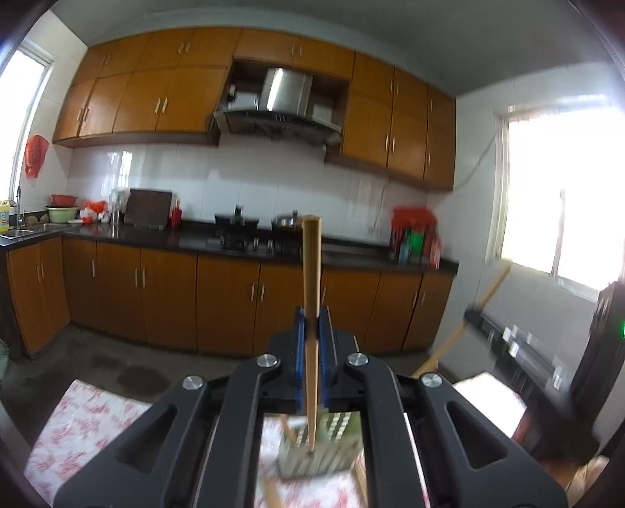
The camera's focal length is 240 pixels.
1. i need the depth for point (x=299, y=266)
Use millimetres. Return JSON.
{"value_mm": 1425}
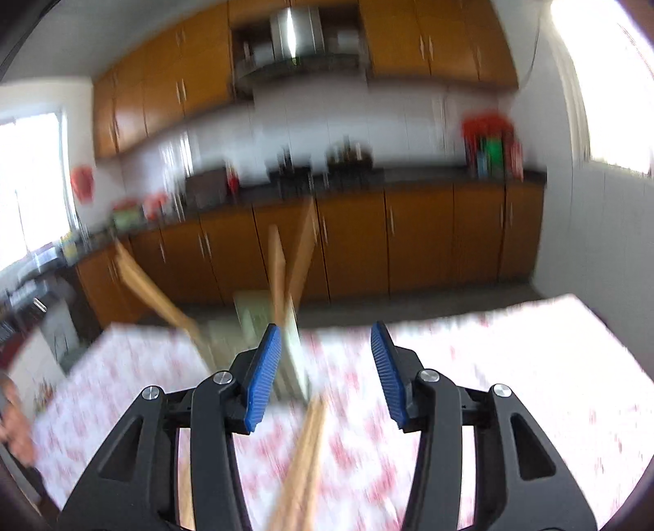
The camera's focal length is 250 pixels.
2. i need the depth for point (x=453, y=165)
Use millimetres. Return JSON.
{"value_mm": 1711}
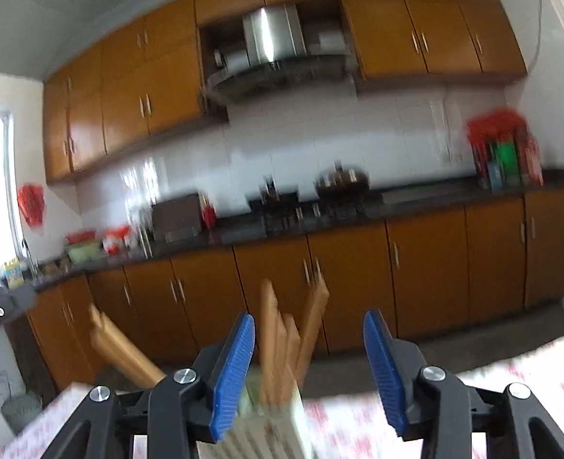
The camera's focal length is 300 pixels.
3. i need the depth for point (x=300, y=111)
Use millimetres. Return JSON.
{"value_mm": 1872}
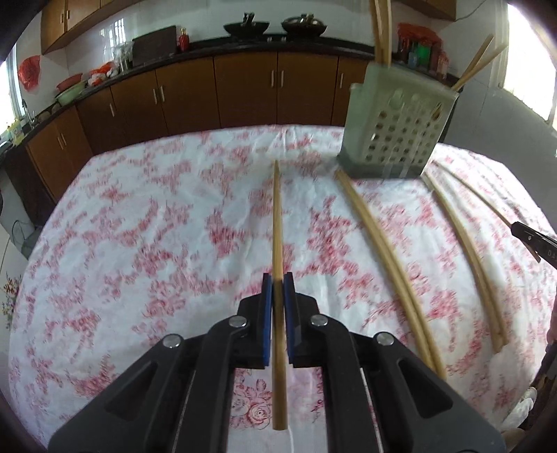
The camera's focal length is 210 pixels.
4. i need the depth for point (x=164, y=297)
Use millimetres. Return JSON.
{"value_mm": 146}
